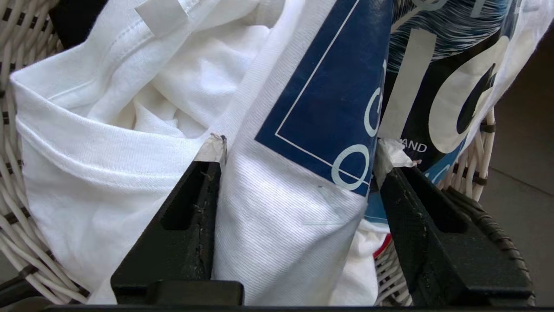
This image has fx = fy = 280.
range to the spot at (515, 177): 54.9 cm.
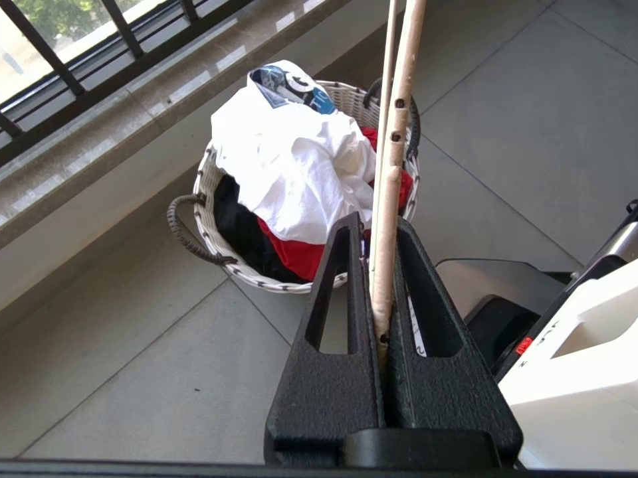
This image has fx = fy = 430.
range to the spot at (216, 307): 96.1 cm.
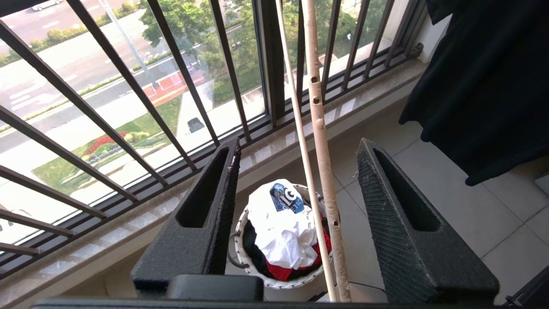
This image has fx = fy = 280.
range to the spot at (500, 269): 121.4 cm.
